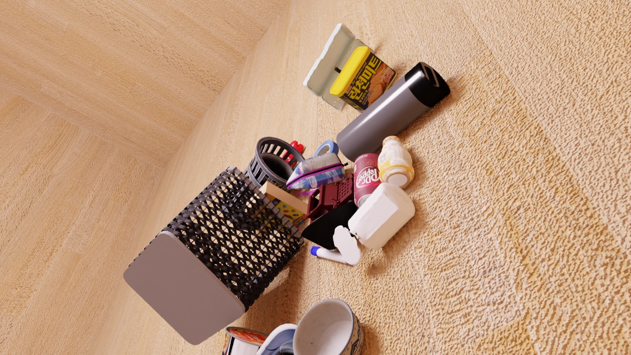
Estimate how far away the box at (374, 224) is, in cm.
77.5
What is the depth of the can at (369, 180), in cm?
86.7
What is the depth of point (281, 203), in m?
1.074
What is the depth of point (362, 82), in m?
1.045
